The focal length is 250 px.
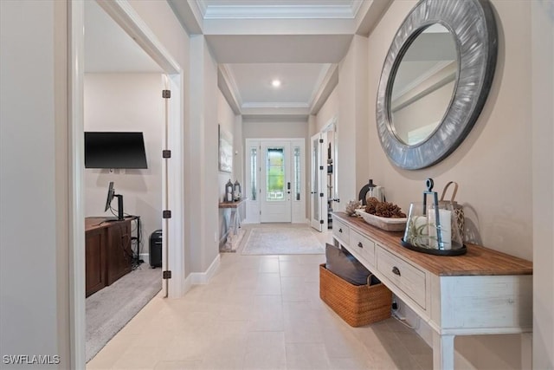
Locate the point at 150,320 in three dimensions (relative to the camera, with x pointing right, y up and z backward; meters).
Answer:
(-1.09, -1.16, -2.13)

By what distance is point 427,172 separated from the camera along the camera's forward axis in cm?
174

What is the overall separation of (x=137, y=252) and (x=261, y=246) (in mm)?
1964

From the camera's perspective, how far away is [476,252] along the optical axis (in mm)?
1163

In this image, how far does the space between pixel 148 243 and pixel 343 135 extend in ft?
10.4

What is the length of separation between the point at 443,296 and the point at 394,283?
1.19ft

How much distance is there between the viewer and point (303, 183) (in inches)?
269

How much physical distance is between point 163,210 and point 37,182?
1.51 metres

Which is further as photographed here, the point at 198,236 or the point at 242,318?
the point at 198,236

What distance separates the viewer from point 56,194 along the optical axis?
3.54 ft

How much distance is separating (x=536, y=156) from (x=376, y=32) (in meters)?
2.25

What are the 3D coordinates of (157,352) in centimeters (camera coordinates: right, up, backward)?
(-83, -117, -173)

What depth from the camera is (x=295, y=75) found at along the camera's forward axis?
14.8 ft

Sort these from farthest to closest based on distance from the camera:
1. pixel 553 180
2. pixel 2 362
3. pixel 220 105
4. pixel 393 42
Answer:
pixel 220 105, pixel 393 42, pixel 2 362, pixel 553 180

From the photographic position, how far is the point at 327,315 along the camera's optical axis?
218 centimetres

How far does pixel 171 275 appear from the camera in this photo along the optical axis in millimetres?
2523

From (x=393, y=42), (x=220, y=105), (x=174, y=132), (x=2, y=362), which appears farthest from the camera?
(x=220, y=105)

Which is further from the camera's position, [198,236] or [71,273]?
[198,236]

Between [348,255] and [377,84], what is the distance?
67.3 inches

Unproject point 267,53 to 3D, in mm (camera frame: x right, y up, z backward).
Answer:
(-117, 1696, -3195)

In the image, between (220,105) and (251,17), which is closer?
(251,17)

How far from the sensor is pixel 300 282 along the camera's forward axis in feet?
9.51

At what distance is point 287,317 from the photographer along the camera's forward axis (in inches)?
84.7
